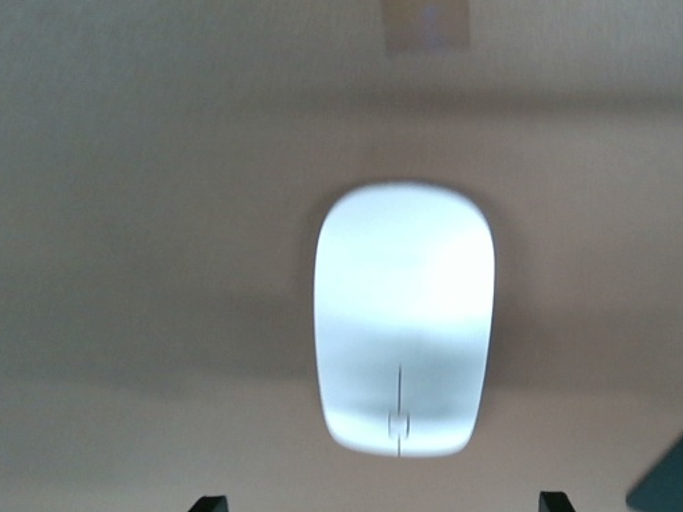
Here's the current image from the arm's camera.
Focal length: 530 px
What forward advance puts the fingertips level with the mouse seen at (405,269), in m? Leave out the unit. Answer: 0.01
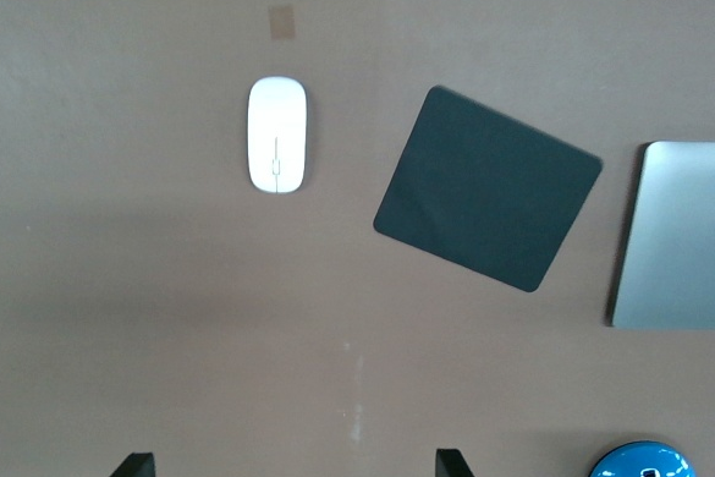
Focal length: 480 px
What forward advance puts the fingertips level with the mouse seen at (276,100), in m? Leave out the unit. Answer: 0.32
